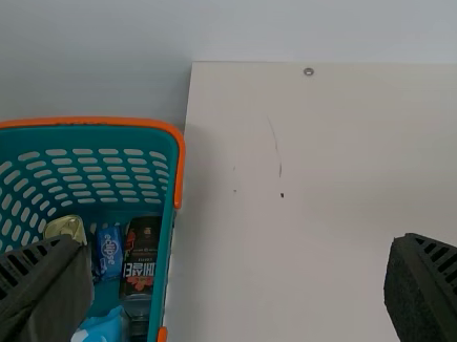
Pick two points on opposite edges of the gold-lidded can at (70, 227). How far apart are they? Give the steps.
Real size ≈ 5.7 cm
Edges: (46, 224), (84, 230)
Size in pixels = √((84 - 46)² + (230 - 224)²) = 38 px
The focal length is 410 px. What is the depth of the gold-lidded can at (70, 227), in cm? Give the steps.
Depth = focal length × real size / size in pixels = 410 × 5.7 / 38 = 61.5 cm
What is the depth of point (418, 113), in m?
0.56
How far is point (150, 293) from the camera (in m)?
0.52
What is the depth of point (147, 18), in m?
0.53
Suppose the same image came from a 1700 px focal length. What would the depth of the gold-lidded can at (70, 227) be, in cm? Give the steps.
Depth = focal length × real size / size in pixels = 1700 × 5.7 / 38 = 255.0 cm
